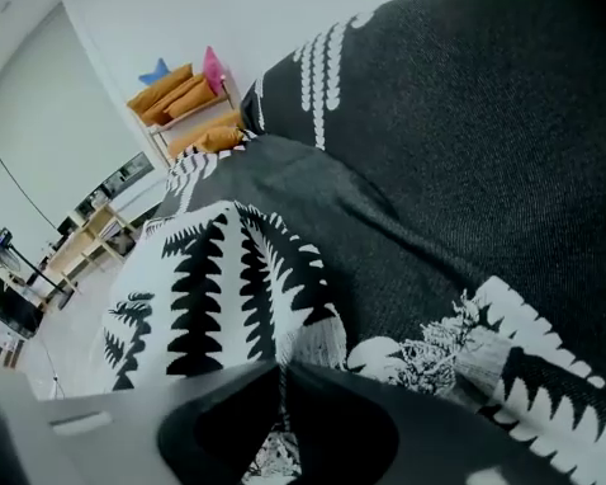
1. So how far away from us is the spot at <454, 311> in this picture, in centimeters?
13.0 cm.
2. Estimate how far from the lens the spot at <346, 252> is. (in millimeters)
212 mm.
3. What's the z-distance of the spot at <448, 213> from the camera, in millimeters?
171 mm.
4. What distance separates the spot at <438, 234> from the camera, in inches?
7.3 in.
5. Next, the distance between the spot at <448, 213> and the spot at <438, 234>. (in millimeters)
25 mm.
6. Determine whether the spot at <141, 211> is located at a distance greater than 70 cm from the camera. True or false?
True.
